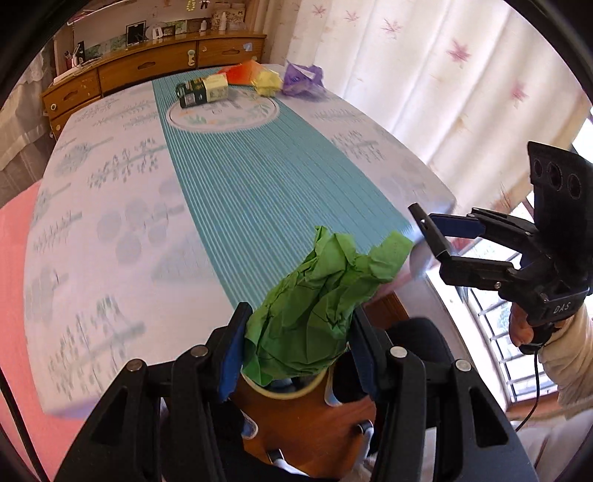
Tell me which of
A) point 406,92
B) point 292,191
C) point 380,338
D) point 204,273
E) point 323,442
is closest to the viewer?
point 380,338

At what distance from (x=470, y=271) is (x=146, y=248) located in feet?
0.81

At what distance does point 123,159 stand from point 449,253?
33.7 centimetres

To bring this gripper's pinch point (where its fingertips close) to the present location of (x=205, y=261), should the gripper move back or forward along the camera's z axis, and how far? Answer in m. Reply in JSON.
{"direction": "forward", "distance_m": 0.039}

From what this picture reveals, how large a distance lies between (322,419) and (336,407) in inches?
2.66

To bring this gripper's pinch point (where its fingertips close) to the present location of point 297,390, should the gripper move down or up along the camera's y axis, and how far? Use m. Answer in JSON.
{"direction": "down", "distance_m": 0.300}

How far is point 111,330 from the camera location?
4.76 inches

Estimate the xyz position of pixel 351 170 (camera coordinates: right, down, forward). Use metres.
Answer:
(0.072, -0.105, 0.279)

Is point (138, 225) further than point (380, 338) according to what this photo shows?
Yes

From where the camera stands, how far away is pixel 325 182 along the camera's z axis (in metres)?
0.25

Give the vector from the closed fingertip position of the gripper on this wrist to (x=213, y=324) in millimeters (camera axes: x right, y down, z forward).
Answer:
(-57, 16, 18)

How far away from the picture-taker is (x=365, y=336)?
0.289ft

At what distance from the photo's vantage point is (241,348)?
0.315 feet

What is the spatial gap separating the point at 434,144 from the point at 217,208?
461 mm

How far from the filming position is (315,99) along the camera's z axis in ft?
1.26

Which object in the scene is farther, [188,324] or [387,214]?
[387,214]

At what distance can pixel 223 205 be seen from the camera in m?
0.20

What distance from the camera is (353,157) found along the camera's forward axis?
0.30m

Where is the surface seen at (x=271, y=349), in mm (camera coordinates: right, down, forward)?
(-11, 45, 99)

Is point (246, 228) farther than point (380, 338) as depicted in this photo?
Yes

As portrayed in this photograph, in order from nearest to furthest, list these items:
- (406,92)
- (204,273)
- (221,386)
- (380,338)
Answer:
(221,386) < (380,338) < (204,273) < (406,92)

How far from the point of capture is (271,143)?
0.27m

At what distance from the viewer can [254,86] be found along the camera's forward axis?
0.35 metres

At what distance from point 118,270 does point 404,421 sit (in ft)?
0.66

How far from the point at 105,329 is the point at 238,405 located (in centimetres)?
63.6

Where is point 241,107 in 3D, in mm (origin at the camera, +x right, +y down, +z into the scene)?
(-84, -224, 301)

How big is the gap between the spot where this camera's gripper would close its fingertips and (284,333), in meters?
0.03
